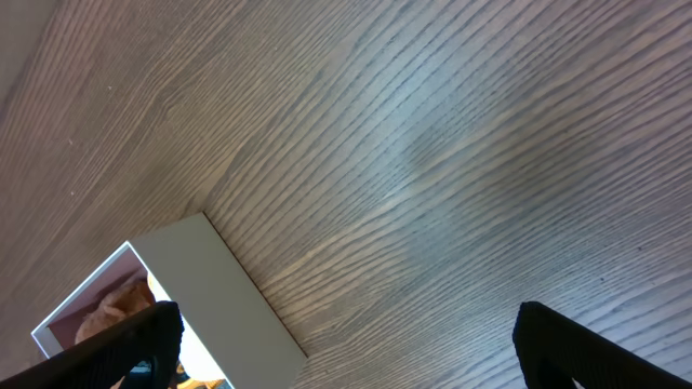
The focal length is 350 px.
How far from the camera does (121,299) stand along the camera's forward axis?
0.367 metres

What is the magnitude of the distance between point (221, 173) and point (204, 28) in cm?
13.6

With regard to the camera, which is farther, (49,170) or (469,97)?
(49,170)

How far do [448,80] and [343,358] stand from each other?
27.9 cm

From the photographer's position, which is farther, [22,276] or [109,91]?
[22,276]

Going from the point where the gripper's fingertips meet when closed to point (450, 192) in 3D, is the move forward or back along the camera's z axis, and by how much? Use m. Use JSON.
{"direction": "forward", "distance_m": 0.192}

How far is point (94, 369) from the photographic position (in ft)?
0.215

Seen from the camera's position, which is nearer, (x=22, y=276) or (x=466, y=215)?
(x=466, y=215)

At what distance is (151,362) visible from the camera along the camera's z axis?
84 millimetres

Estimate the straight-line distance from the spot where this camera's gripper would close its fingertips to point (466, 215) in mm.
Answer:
217

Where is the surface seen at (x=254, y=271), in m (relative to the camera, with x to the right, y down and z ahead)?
(-0.092, 0.082, 0.365)

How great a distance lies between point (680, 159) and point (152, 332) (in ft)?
1.042

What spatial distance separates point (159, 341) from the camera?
8.6 cm

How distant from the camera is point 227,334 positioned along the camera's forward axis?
304 mm

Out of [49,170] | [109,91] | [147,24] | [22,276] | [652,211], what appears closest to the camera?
[652,211]

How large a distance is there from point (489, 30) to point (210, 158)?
0.894 feet

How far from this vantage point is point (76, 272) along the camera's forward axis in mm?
455

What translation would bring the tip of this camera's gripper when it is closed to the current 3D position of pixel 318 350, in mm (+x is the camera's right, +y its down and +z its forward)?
(-25, 128, 266)

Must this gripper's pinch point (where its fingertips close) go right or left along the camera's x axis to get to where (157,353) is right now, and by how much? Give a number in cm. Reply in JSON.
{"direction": "left", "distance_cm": 4.5}

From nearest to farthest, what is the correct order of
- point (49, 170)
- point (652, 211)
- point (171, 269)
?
point (652, 211)
point (171, 269)
point (49, 170)

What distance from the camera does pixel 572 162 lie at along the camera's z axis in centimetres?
25.5

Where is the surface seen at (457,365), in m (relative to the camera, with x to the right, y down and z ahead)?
(0.104, 0.157, 0.316)

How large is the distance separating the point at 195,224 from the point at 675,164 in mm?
397

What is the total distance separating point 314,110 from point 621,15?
0.746 ft

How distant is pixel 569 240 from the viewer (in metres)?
0.267

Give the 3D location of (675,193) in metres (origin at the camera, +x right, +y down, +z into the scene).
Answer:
(0.229, 0.001, 0.240)

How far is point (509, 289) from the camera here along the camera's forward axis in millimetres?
288
